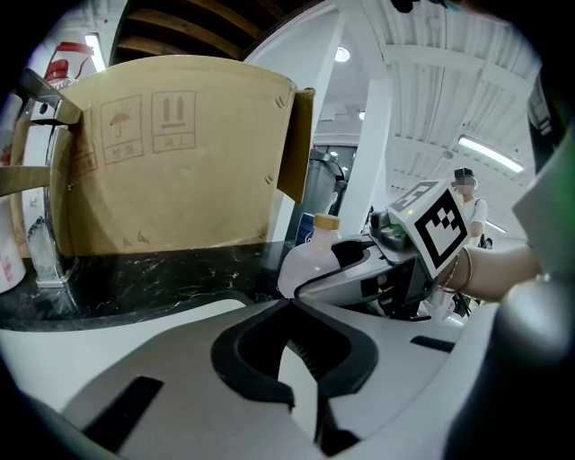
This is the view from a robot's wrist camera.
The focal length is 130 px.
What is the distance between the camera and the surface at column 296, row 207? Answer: ~89.0 cm
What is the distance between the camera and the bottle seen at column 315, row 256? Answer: ~14.9 cm
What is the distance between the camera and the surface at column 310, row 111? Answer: ~19.0 cm
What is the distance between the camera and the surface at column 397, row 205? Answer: ~12.7 cm
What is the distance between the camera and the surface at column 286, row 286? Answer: ~15.2 cm
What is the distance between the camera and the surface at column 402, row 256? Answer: ~9.8 cm
